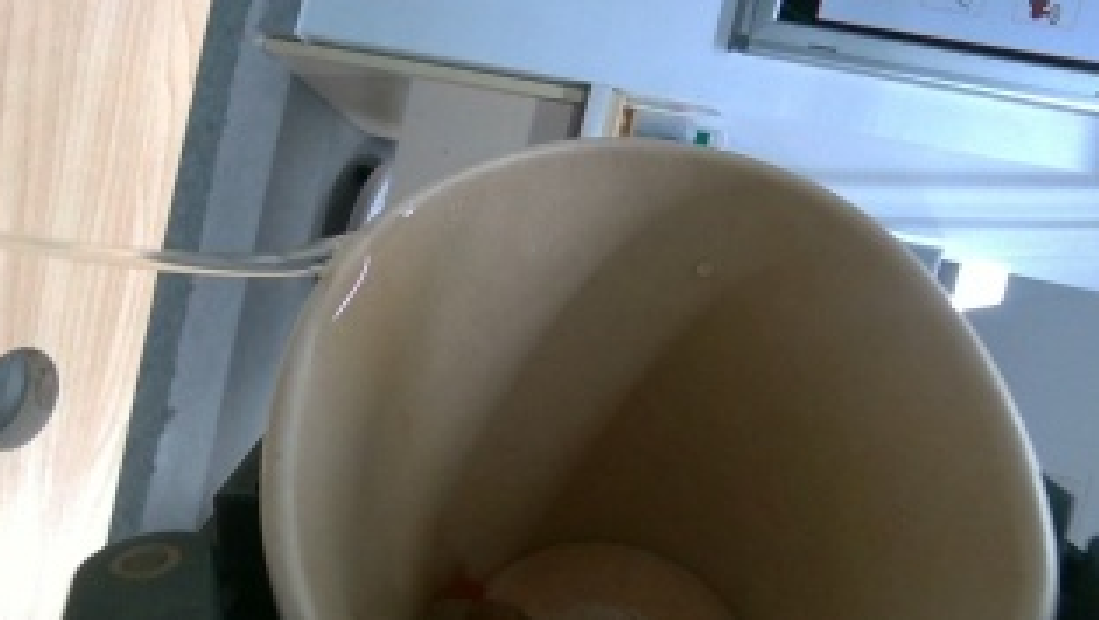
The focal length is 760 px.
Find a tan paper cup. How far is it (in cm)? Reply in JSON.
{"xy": [642, 408], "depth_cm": 13.6}
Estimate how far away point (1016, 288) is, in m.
2.061
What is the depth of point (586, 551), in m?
0.162
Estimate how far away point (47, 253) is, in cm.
35.4
